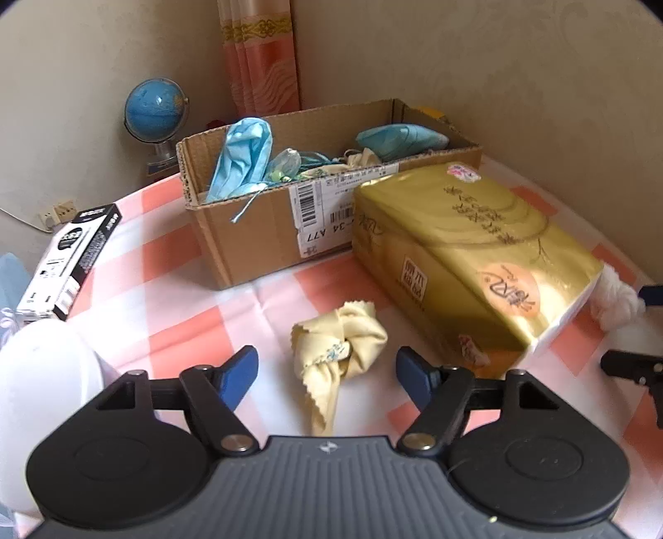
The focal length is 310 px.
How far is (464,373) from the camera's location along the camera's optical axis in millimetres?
93

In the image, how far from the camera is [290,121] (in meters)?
0.27

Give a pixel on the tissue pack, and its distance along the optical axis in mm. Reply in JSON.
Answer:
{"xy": [468, 253], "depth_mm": 130}

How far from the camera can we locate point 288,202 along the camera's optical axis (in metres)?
0.17

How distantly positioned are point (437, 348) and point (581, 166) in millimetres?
280

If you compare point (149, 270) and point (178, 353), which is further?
point (149, 270)

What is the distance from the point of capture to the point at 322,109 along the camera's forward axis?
0.885 ft

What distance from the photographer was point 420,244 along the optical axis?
14.2 centimetres

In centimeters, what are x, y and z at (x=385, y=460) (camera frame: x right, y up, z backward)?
(1.2, -3.7, -5.5)

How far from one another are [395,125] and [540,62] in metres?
0.21

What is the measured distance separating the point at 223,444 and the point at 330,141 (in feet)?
0.97

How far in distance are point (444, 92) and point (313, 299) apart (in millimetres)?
371

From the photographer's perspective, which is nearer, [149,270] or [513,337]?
[513,337]

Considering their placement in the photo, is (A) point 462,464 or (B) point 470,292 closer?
(A) point 462,464

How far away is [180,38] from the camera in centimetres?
73.1

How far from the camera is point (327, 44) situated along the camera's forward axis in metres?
0.54

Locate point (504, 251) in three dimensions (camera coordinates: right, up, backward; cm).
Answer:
(8.4, 1.3, -12.9)

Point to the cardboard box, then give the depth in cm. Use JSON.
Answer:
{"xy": [265, 231], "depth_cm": 18.2}

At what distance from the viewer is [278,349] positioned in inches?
6.76
